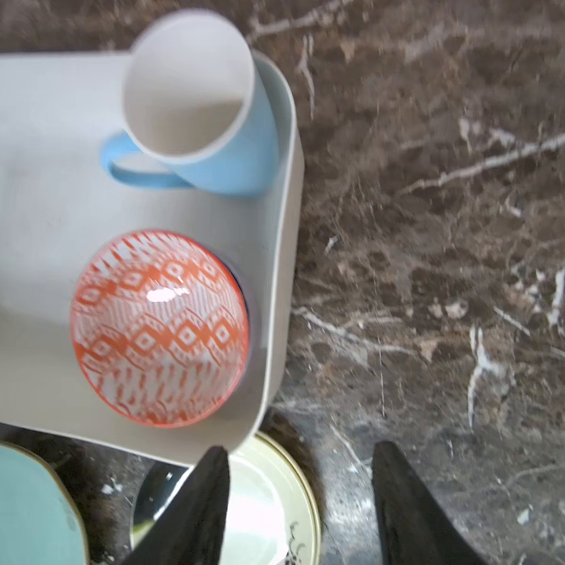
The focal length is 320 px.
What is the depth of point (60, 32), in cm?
33.0
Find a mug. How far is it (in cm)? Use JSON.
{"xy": [209, 71], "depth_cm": 21.7}
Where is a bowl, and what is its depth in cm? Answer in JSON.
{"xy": [158, 312], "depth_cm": 24.5}
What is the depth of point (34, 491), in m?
0.300
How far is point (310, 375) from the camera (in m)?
0.265
